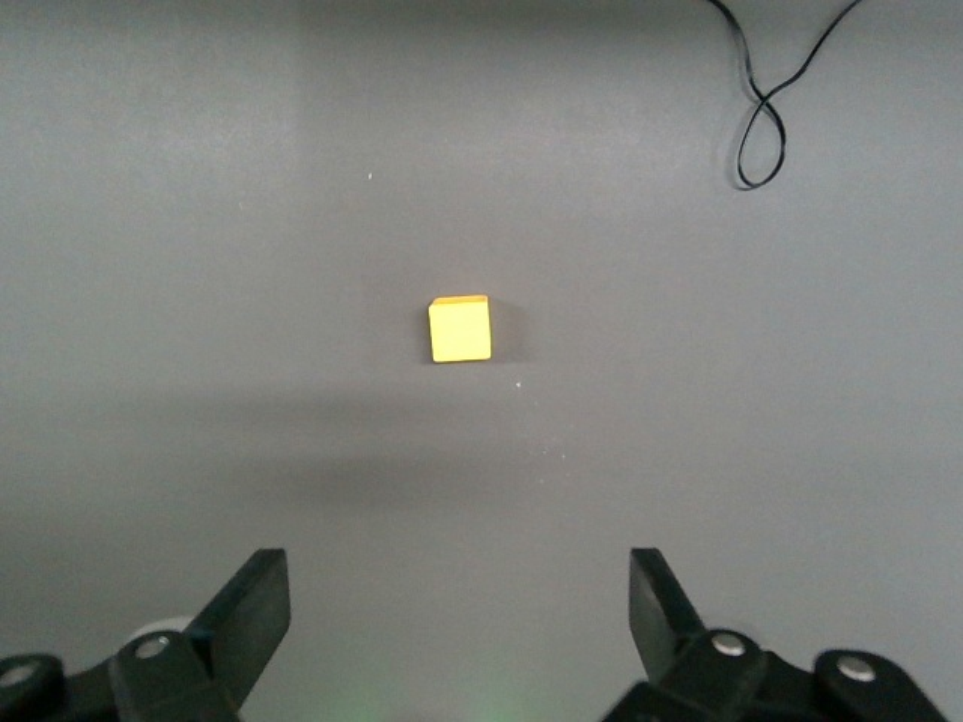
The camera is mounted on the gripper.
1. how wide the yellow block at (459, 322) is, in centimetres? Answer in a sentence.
That'd be about 5.0 centimetres.
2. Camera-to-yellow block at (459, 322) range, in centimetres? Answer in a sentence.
The depth is 49.7 centimetres.
